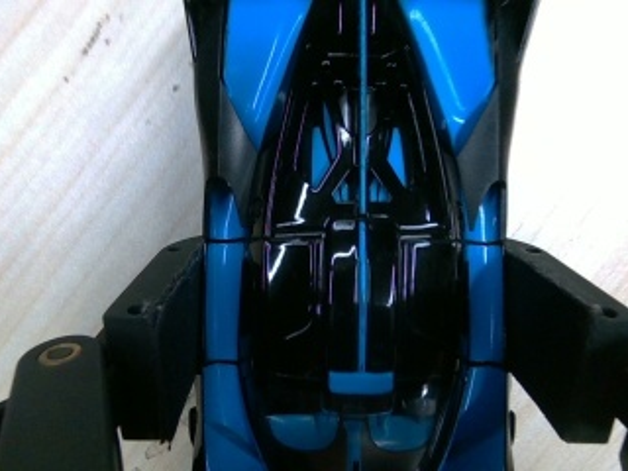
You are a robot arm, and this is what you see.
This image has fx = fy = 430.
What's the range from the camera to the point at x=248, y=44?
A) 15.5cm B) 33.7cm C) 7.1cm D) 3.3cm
C) 7.1cm
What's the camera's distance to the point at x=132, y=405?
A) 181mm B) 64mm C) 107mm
B) 64mm
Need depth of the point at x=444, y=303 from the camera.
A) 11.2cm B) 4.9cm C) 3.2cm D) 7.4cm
D) 7.4cm
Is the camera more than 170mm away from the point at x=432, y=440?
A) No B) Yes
A) No
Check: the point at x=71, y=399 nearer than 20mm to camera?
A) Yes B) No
B) No
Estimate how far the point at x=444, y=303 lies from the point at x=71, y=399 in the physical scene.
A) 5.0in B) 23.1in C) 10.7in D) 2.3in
D) 2.3in
